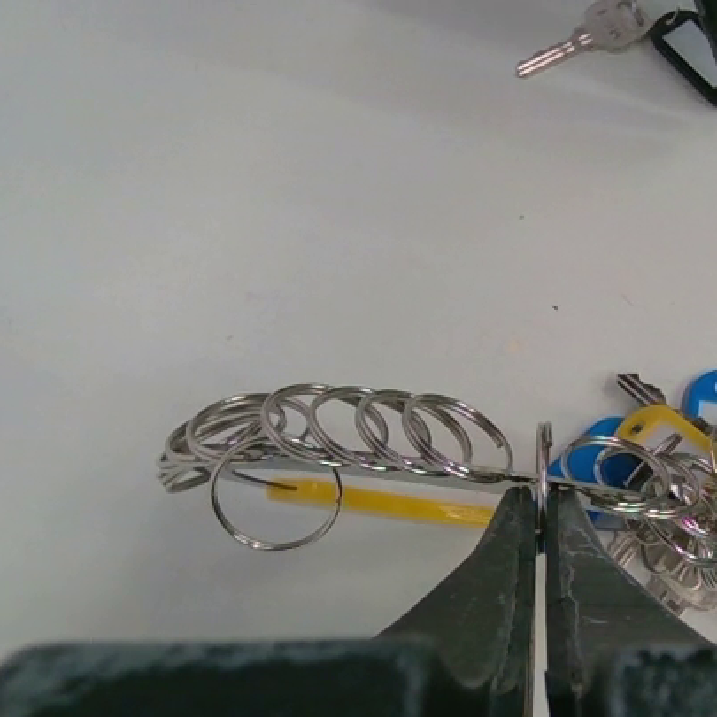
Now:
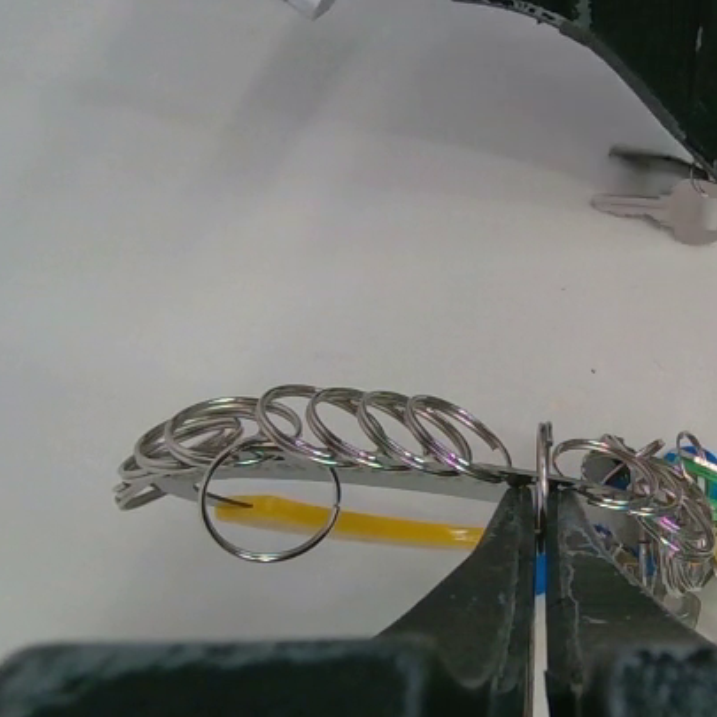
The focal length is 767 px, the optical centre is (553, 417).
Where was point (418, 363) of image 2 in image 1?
[363, 303]
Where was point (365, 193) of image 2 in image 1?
[299, 113]
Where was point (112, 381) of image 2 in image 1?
[21, 328]
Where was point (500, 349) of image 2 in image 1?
[453, 286]
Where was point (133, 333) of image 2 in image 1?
[43, 274]
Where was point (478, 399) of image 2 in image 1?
[431, 341]
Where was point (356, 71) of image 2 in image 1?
out of view
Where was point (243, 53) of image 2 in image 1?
out of view
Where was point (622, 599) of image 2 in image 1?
on the gripper
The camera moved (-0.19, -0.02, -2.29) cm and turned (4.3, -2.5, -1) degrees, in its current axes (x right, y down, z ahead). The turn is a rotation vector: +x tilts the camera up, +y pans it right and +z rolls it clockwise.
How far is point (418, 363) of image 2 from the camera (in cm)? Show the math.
Same point in image 1: (363, 303)
Lens distortion: small
Corrected for the turn = (363, 303) rotated by (-4.3, 2.5, 1) degrees = (401, 359)
Shift in x = 401 − 418 = -17 px
Pixels from centre = 401 − 553 = -152 px
Depth = (focal length × move right − pixels from centre × move ahead) ÷ shift = (767 × (-0.19) − (-152) × (-2.29)) ÷ (-17) = (-145.73 − 348.08) ÷ (-17) = -493.81 ÷ (-17) = 29.0 cm
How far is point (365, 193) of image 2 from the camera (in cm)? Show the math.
Same point in image 1: (299, 113)
Lens distortion: small
Corrected for the turn = (299, 113) rotated by (-4.3, 2.5, 1) degrees = (346, 177)
Shift in x = 346 − 365 = -19 px
Pixels from centre = 346 − 553 = -207 px
Depth = (focal length × move right − pixels from centre × move ahead) ÷ shift = (767 × (-0.19) − (-207) × (-2.29)) ÷ (-19) = (-145.73 − 474.03) ÷ (-19) = -619.76 ÷ (-19) = 32.6 cm
